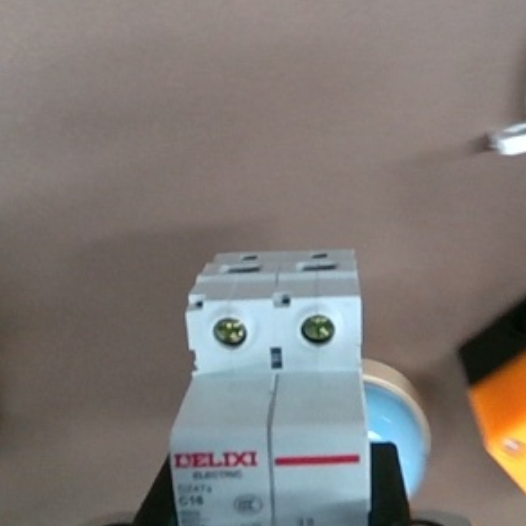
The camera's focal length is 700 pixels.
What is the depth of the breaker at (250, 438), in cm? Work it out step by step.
Real size ≈ 3.6 cm
Opposite edges: (171, 443), (367, 431)
Size in pixels = √((367 - 171)² + (443 - 431)²) = 196 px
Depth = focal length · real size / size in pixels = 700 · 3.6 / 196 = 12.9 cm
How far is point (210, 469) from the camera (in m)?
0.128
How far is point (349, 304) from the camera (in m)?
0.146
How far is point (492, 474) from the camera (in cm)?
30.3
